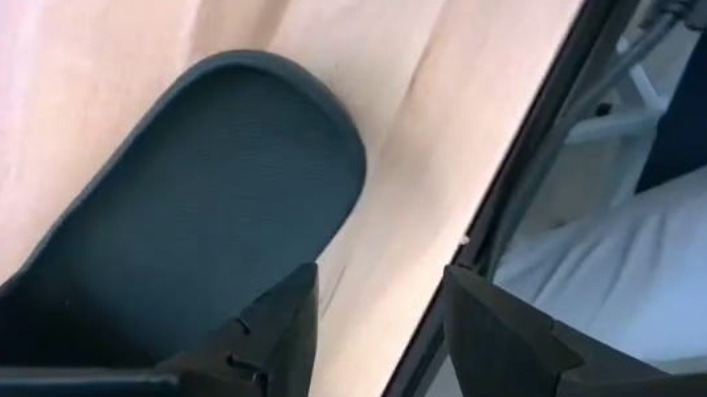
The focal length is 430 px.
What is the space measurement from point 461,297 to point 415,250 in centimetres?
11.6

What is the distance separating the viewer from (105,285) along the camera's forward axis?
163 mm

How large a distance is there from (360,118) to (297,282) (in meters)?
0.103

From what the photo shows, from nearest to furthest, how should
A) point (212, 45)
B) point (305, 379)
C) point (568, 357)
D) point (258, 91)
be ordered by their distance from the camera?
point (568, 357) < point (305, 379) < point (258, 91) < point (212, 45)

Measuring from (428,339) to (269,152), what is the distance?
126 mm

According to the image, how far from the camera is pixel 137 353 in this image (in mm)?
171

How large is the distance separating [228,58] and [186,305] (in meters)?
0.096

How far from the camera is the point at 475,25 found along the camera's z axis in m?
0.173

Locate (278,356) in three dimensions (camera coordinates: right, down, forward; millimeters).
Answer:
(-12, 25, 66)

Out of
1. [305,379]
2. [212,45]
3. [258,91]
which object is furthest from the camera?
[212,45]

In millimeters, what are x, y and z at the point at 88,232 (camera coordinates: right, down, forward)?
(-98, 12, 156)

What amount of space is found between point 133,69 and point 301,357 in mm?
135

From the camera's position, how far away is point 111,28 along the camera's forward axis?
15.7 cm

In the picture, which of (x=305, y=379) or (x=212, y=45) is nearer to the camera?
(x=305, y=379)

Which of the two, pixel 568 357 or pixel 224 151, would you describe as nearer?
pixel 568 357

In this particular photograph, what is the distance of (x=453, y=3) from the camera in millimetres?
169

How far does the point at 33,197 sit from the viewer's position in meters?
0.174

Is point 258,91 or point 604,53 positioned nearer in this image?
point 258,91

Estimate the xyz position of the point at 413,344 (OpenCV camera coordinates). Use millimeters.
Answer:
(31, 75, 217)

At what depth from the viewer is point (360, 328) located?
21.6cm

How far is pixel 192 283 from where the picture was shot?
0.166 metres

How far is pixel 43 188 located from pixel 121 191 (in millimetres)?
48

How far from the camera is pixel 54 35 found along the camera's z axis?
15.6 cm
